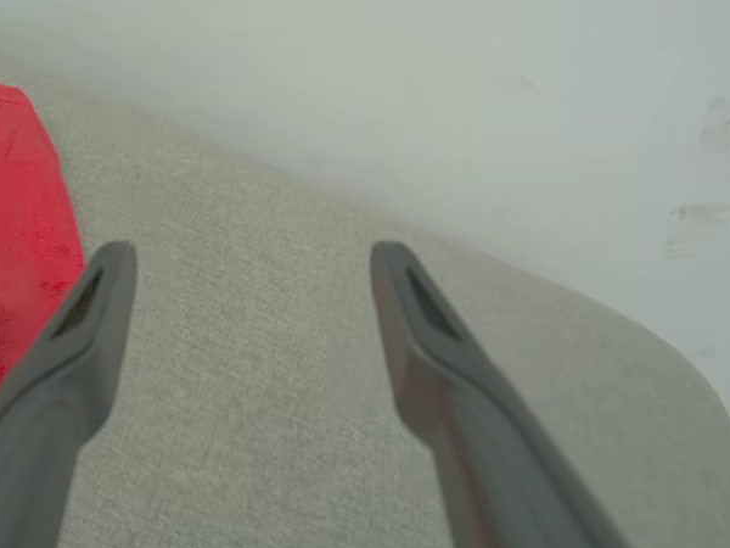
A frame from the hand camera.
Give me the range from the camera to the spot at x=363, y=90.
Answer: 57.5 cm.
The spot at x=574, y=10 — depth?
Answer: 50.8 cm.
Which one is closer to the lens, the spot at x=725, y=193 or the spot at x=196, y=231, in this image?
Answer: The spot at x=196, y=231.
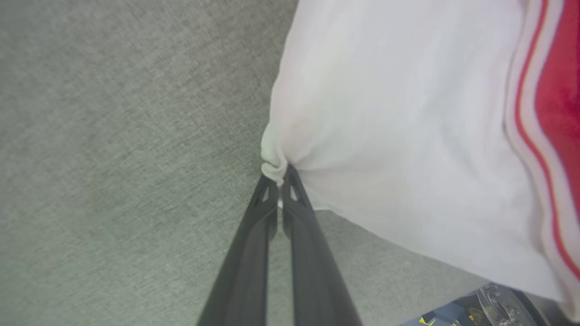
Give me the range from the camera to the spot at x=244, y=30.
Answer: 7.7 cm.
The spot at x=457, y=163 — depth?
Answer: 10.4 cm.
